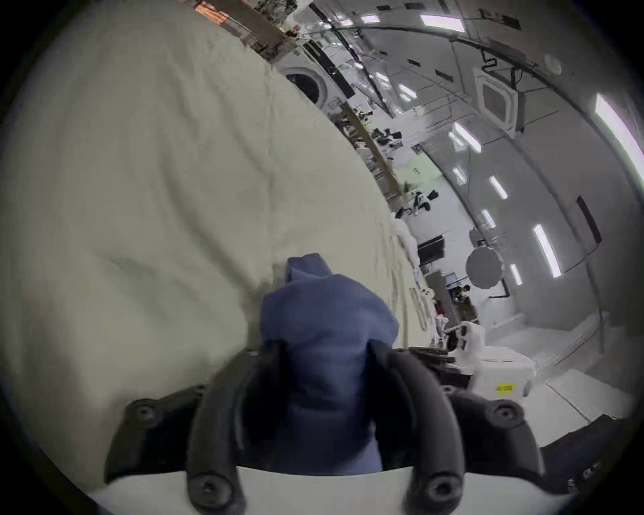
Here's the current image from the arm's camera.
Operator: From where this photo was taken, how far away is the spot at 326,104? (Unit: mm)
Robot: 1175
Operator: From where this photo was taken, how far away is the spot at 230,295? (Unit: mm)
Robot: 99
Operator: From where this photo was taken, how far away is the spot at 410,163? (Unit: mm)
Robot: 4902
